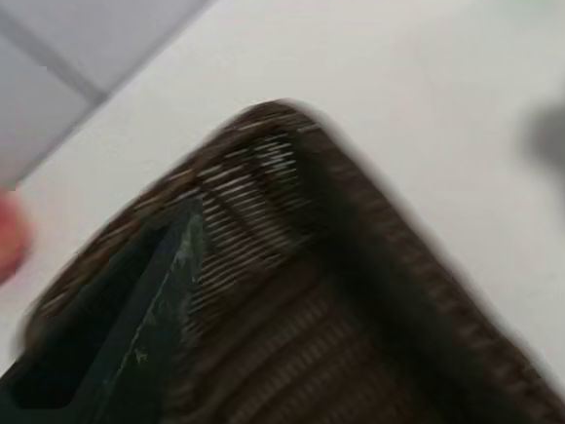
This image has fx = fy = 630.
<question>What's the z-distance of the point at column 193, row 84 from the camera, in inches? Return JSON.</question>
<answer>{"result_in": 19.5}</answer>
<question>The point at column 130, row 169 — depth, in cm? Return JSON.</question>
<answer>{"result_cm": 49.8}</answer>
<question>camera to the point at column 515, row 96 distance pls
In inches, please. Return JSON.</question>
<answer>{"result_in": 14.9}</answer>
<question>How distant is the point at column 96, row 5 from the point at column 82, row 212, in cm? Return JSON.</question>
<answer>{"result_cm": 15.2}</answer>
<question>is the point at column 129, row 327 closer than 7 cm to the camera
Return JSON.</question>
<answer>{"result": false}</answer>
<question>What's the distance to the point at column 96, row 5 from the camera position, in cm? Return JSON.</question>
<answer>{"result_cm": 48.4}</answer>
